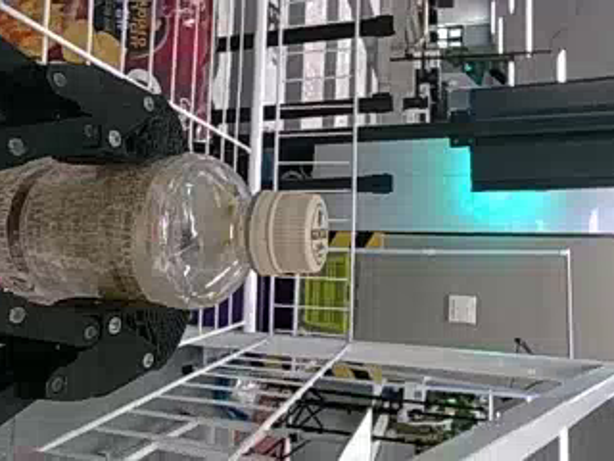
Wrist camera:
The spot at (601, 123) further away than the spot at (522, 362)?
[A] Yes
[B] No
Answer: A
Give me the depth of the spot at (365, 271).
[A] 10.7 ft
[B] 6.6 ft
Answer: B
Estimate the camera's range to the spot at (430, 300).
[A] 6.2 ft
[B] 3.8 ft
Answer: A
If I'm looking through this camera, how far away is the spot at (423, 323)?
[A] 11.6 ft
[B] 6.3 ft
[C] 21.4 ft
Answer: B
